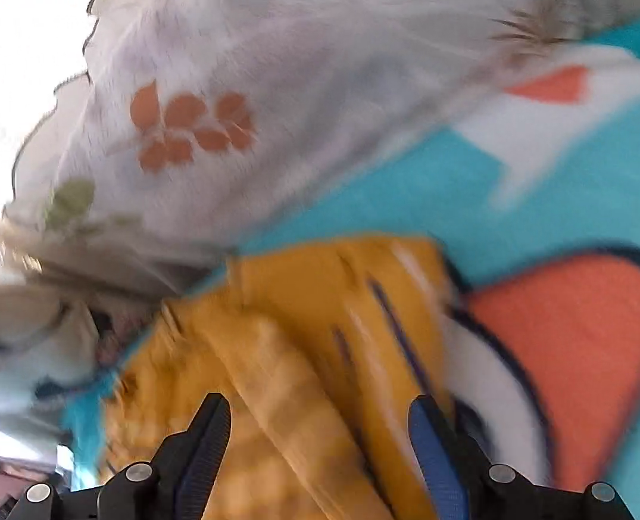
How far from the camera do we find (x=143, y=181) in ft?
0.74

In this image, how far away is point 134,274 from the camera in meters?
0.40

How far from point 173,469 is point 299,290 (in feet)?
0.59

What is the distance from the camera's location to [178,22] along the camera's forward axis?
0.15m

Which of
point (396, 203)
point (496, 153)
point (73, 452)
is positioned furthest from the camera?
point (73, 452)

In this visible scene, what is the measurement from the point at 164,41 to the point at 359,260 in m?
0.17

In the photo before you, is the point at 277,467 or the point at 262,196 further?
the point at 262,196

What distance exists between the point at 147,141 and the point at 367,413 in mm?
201

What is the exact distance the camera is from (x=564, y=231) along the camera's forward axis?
6.26 inches

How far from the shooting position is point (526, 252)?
0.561ft

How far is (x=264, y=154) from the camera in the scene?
0.23 meters

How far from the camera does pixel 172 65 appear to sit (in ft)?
0.55

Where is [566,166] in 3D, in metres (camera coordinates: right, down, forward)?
(0.137, -0.057, 0.167)

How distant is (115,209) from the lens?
244 mm

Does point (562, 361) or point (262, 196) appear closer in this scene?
point (562, 361)

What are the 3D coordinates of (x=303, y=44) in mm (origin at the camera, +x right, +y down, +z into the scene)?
(-9, -116, 171)

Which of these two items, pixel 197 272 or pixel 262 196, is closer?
pixel 262 196

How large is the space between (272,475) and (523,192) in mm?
209

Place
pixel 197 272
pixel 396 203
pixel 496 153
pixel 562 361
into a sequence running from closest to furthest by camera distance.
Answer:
pixel 562 361 → pixel 496 153 → pixel 396 203 → pixel 197 272

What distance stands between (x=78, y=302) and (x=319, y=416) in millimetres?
342

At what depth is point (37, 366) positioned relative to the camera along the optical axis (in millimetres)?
326

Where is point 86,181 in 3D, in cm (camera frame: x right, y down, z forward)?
(-16.4, -6.0, 21.6)

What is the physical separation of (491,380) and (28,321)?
1.339 feet
